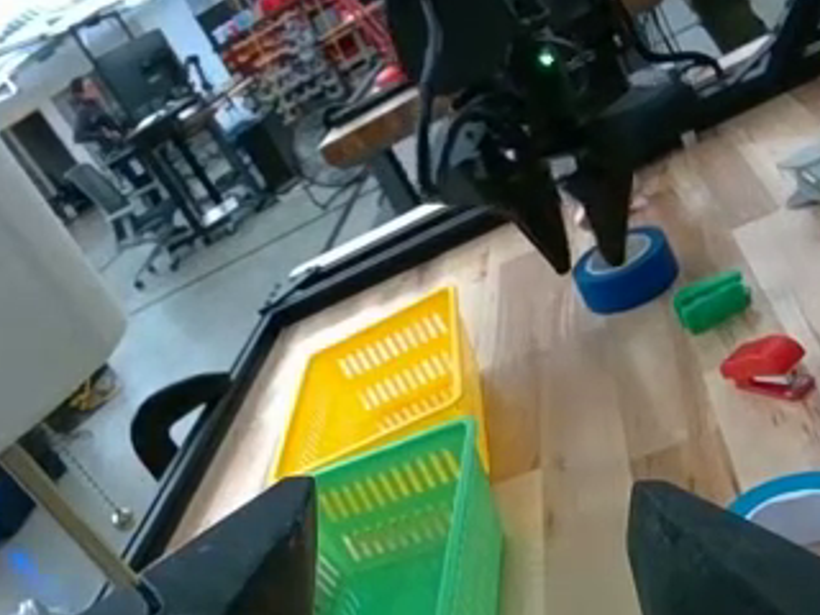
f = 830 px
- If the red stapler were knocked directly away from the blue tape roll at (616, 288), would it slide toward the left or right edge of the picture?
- Right.
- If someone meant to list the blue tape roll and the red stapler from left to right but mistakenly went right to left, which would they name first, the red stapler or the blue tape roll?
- The red stapler.
